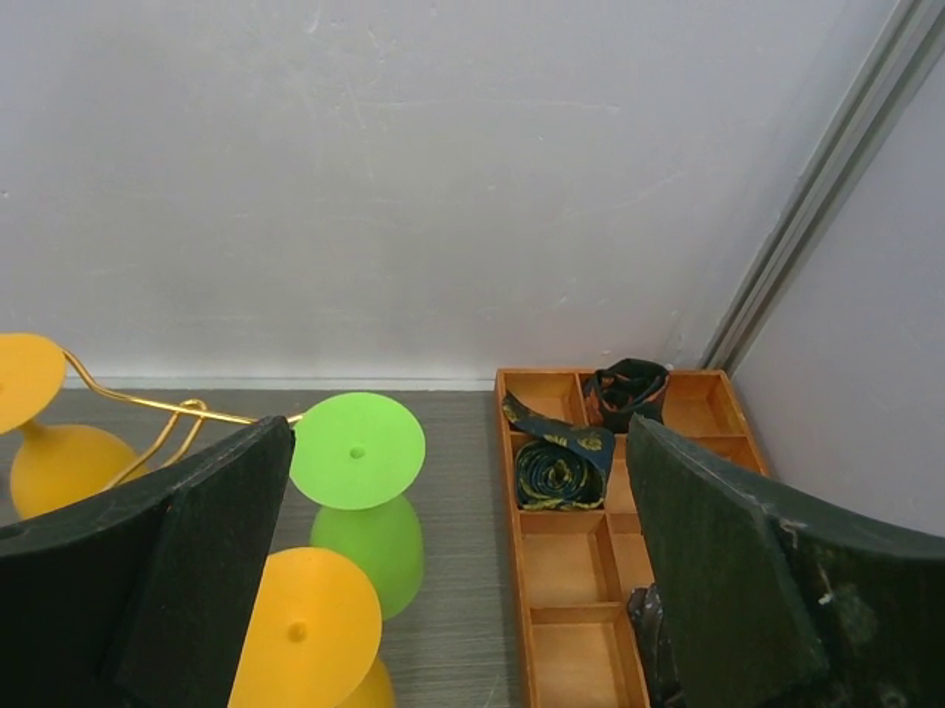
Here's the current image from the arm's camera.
1. from the fingertips, is the orange compartment tray seen at (579, 561) under 69 centimetres away
(Y/N)
Y
